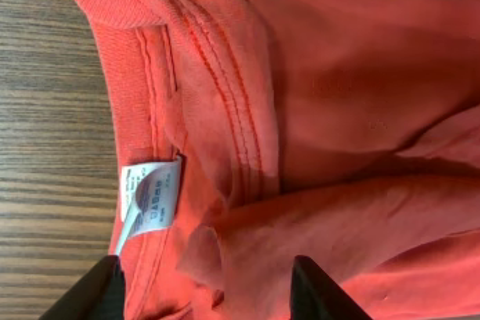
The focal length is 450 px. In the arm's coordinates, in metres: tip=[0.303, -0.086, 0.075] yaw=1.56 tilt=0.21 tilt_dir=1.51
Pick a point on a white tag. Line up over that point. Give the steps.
White tag: pixel (150, 179)
Where the gripper would land: (163, 114)
Gap right in the picture ~ -0.007 m
Gap up in the picture ~ -0.025 m
Picture right, in the arm's axes = (cos(yaw), sin(yaw)) = (cos(1.56), sin(1.56)) = (0.011, 1.000)
Picture up, in the arm's axes = (-sin(yaw), cos(yaw)) = (-1.000, 0.011)
Move = gap right * picture right + gap up * picture up = -0.007 * (0.011, 1.000) + (-0.025) * (-1.000, 0.011) = (0.025, -0.007) m
New position = tip + move = (0.303, -0.086) + (0.025, -0.007) = (0.328, -0.093) m
Length of the move = sqrt(0.025**2 + (-0.007)**2) = 0.026 m
Lined up to begin with (within 0.02 m)? 0.026 >= 0.02, so no
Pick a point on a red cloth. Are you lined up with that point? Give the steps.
Red cloth: pixel (405, 123)
Where the gripper would land: (163, 114)
Gap right in the picture ~ 0.102 m
Gap up in the picture ~ -0.013 m
Picture right, in the arm's axes = (cos(yaw), sin(yaw)) = (cos(1.56), sin(1.56)) = (0.011, 1.000)
Picture up, in the arm's axes = (-sin(yaw), cos(yaw)) = (-1.000, 0.011)
Move = gap right * picture right + gap up * picture up = 0.102 * (0.011, 1.000) + (-0.013) * (-1.000, 0.011) = (0.014, 0.102) m
New position = tip + move = (0.303, -0.086) + (0.014, 0.102) = (0.317, 0.016) m
Length of the move = sqrt(0.014**2 + 0.102**2) = 0.103 m
Lined up (within 0.02 m)? 0.103 >= 0.02, so no
